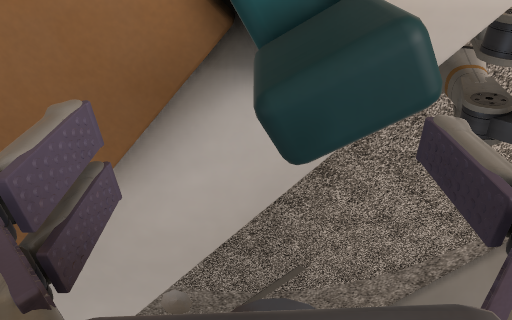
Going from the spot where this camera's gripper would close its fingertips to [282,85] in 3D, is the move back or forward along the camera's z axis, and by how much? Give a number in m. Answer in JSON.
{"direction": "forward", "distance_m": 0.034}

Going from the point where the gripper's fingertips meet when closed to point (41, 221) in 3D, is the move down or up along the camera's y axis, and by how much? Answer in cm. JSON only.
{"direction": "down", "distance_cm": 2.3}

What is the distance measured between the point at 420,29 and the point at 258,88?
0.079 m

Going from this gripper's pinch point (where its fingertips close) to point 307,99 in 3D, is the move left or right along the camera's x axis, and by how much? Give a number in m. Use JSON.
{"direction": "right", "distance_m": 0.022}

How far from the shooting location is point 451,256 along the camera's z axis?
155.3 centimetres

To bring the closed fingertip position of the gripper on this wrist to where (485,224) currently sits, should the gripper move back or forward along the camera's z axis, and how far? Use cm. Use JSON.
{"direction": "back", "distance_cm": 3.7}

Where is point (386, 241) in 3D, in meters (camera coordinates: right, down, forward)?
(0.571, 0.357, 1.498)

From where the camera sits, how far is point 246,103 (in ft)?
1.105

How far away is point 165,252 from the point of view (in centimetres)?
45.3

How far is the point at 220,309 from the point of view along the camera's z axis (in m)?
1.766

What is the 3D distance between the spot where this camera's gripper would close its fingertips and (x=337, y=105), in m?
0.053

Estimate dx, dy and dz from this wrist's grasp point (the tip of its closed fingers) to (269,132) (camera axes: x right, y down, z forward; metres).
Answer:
(0.004, -0.008, 0.045)

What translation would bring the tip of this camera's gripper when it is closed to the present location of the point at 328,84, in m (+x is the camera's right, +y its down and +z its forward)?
(0.031, -0.029, 0.027)

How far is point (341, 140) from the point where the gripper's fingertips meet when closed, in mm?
60

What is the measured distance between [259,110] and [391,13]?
77mm

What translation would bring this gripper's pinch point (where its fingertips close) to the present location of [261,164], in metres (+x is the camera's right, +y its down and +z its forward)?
(0.004, 0.011, 0.244)

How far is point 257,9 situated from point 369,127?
0.120 metres

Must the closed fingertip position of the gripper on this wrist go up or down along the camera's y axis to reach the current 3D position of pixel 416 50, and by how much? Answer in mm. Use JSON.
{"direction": "up", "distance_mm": 42}

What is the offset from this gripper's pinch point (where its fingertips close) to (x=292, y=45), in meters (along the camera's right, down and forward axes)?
(0.019, -0.062, 0.069)

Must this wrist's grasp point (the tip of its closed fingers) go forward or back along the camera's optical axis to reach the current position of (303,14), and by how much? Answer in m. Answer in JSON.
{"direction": "forward", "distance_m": 0.103}
